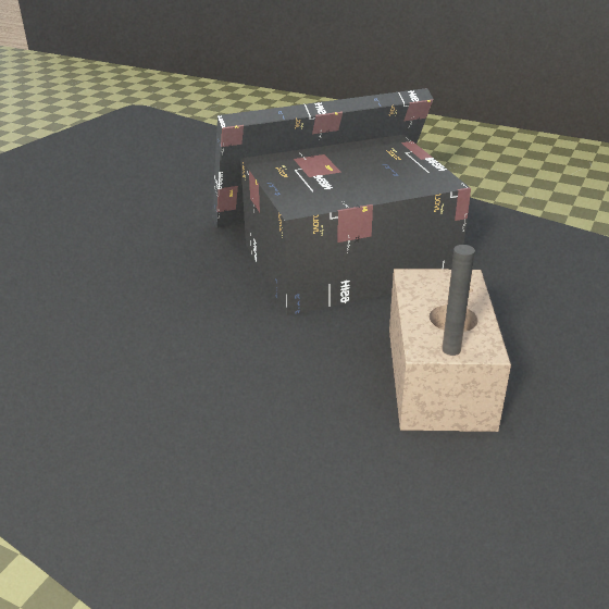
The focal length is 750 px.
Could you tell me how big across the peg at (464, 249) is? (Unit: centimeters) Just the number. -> 0.8
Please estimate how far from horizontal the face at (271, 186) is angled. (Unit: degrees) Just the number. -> 0
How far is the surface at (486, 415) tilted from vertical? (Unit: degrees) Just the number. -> 0
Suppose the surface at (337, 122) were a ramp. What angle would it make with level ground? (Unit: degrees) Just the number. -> 65
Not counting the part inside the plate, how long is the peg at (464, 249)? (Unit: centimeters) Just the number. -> 4.9
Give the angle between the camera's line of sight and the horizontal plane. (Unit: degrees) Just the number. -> 34
